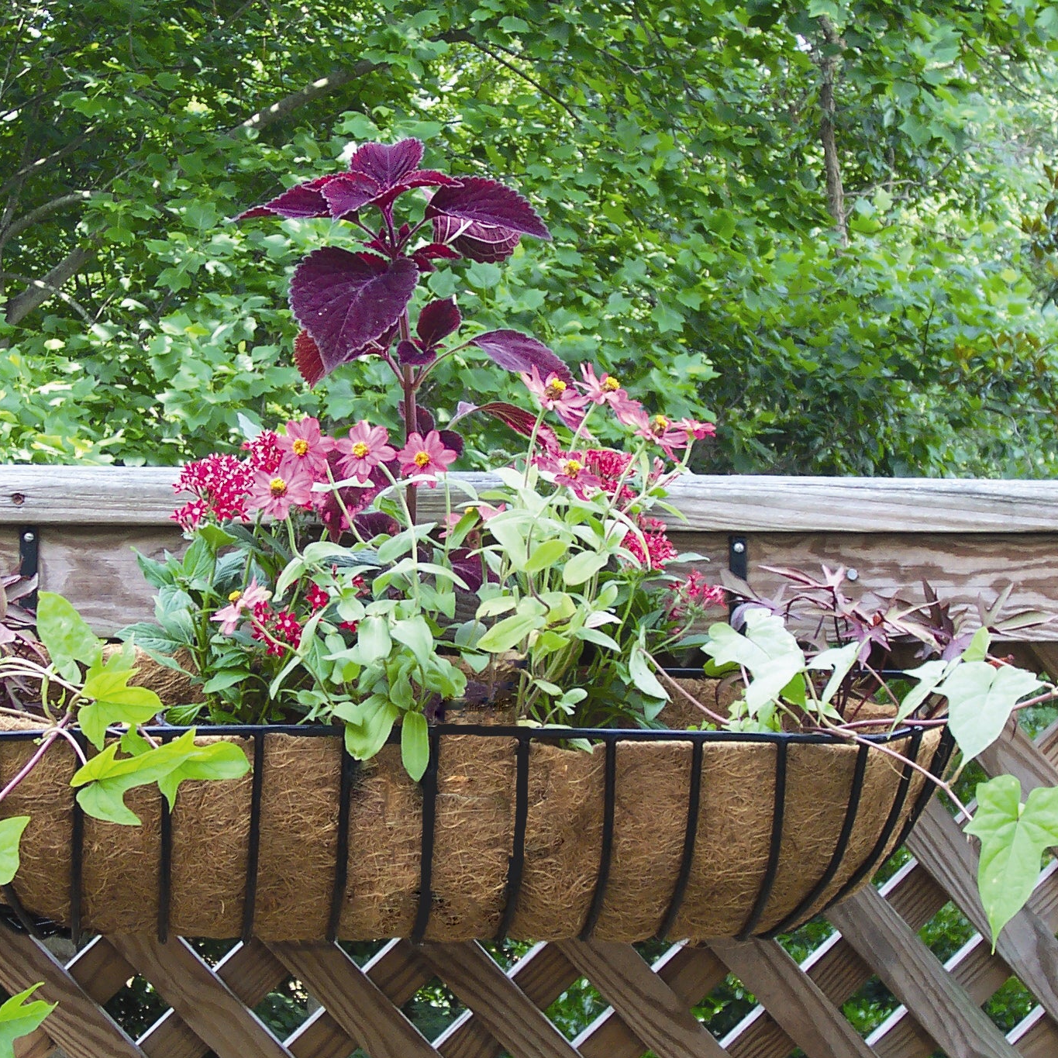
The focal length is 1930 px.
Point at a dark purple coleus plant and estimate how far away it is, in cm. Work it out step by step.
Position in the image: (398, 262)
Endpoints: (259, 205), (570, 375)
Size in pixels = sqrt((570 - 259)^2 + (375 - 205)^2) = 354 px
Real size ≈ 26.4 cm
Distance from the camera = focal length * real size / size in pixels = 1930 * 26.4 / 354 = 143.9 cm
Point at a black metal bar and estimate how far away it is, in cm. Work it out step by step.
Position in the image: (517, 839)
Endpoints: (506, 938), (527, 734)
Size in pixels = sqrt((527 - 506)^2 + (938 - 734)^2) = 205 px
Real size ≈ 14.1 cm
Distance from the camera = focal length * real size / size in pixels = 1930 * 14.1 / 205 = 132.7 cm
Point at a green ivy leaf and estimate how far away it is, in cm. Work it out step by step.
Position in the image: (155, 770)
Endpoints: (76, 793), (243, 752)
Size in pixels = sqrt((243 - 76)^2 + (793 - 752)^2) = 172 px
Real size ≈ 11.0 cm
Distance from the camera = focal length * real size / size in pixels = 1930 * 11.0 / 172 = 123.4 cm
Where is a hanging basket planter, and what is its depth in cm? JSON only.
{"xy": [431, 832], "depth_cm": 133.6}
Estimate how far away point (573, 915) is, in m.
1.371
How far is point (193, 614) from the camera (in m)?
1.406
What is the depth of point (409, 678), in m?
1.333
